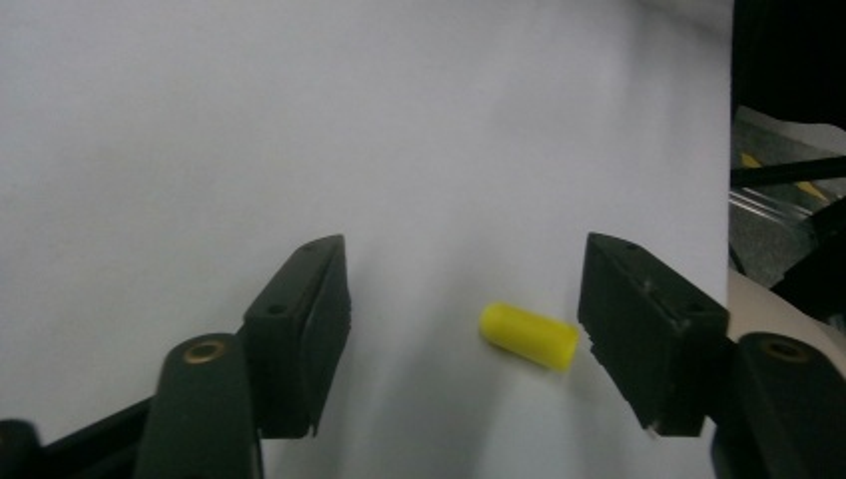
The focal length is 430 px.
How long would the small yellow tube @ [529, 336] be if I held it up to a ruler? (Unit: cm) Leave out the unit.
2.5
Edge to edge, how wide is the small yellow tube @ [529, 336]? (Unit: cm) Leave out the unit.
1.2
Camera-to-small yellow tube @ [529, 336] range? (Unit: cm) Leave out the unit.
11.5
